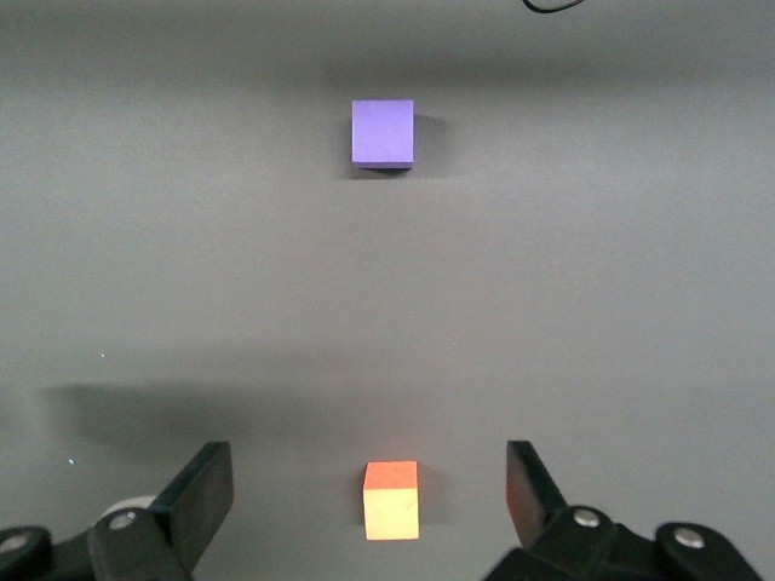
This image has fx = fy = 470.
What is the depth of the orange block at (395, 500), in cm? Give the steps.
Actual span ≈ 5.9 cm
Edge pixels: (363, 500), (417, 500)
Span in pixels = 417 - 363 = 54 px
Depth = focal length × actual span / span in pixels = 470 × 5.9 / 54 = 51.4 cm
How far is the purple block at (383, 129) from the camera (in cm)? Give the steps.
Actual span ≈ 6.5 cm
Edge pixels: (383, 101), (383, 168)
Span in pixels = 168 - 101 = 67 px
Depth = focal length × actual span / span in pixels = 470 × 6.5 / 67 = 45.6 cm
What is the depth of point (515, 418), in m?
0.56
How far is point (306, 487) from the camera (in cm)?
58.4
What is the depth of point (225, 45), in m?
0.51
